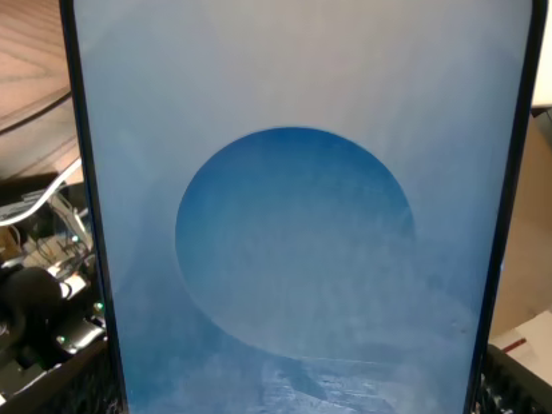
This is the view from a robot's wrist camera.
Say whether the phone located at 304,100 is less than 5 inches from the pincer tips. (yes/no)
Yes.
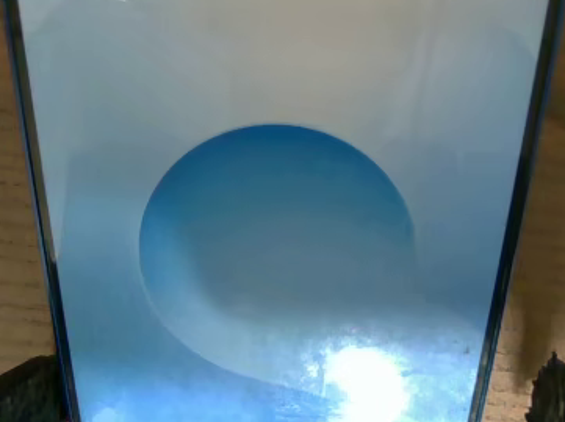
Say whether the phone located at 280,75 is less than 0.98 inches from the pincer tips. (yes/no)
No.
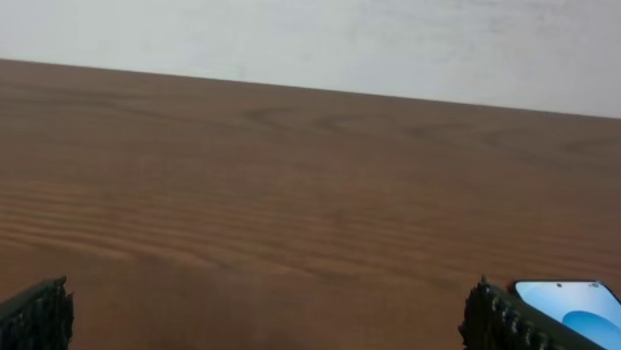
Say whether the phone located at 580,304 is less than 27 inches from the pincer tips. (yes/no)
Yes.
